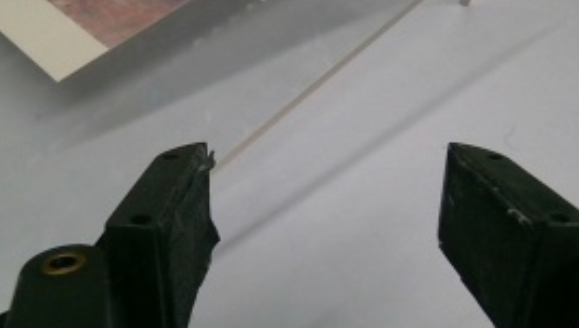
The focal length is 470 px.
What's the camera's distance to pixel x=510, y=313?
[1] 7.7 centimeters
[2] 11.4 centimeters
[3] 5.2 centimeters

1

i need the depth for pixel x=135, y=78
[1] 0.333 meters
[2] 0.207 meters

2

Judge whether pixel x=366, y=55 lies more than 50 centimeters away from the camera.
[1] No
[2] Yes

1

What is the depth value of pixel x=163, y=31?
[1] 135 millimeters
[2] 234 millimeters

2

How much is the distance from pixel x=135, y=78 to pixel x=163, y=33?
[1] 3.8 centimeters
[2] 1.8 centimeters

1

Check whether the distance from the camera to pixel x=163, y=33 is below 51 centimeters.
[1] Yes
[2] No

1

